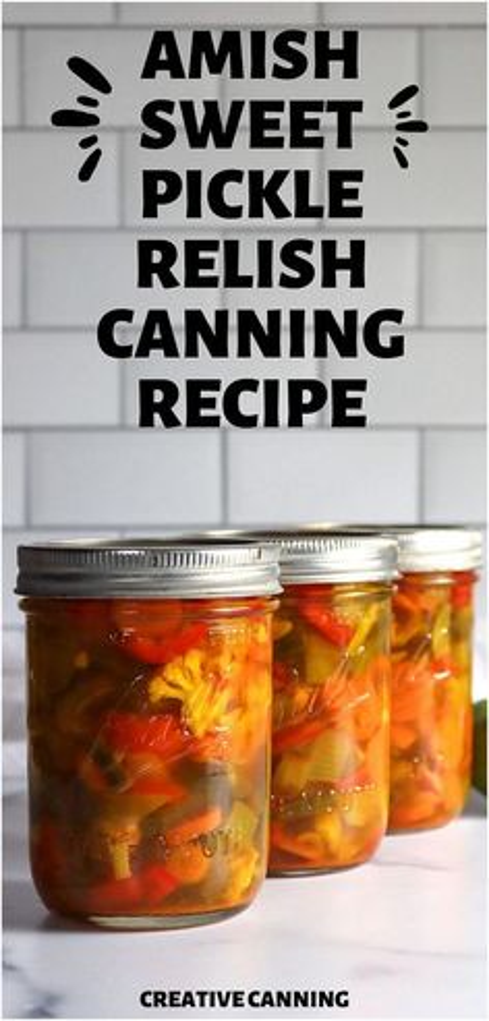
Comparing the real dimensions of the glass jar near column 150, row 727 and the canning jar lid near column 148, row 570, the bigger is the glass jar.
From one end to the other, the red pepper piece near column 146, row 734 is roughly 1 inch.
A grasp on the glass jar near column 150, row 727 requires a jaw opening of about 3 inches.
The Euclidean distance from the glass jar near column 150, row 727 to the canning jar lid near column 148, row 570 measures 2 inches.
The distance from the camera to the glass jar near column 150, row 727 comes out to 38 inches.
